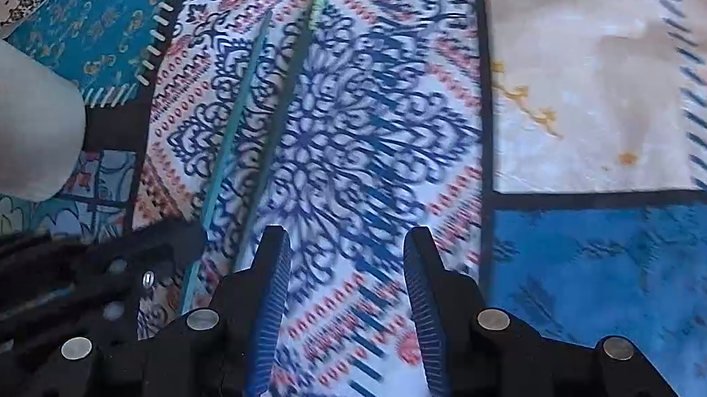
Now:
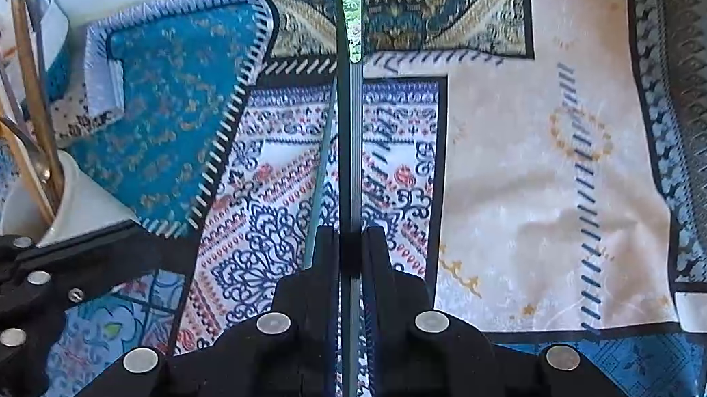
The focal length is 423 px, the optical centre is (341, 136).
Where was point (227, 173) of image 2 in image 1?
[185, 9]
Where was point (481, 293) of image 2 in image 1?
[561, 132]
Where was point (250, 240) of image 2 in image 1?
[218, 88]
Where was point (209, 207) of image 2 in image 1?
[163, 55]
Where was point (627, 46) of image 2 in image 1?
out of view
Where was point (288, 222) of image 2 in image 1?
[268, 55]
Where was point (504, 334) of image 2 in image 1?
[599, 195]
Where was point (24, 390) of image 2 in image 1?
on the gripper
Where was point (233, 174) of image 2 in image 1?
[193, 9]
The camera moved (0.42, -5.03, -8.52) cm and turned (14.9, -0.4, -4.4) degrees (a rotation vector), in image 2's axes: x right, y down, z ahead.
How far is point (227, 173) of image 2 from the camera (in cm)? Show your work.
Match in image 1: (185, 9)
Lens distortion: too large to triangulate
Estimated depth ≈ 33.2 cm
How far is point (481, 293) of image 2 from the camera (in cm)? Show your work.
Match in image 1: (561, 132)
Lens distortion: too large to triangulate
Estimated depth ≈ 23.6 cm
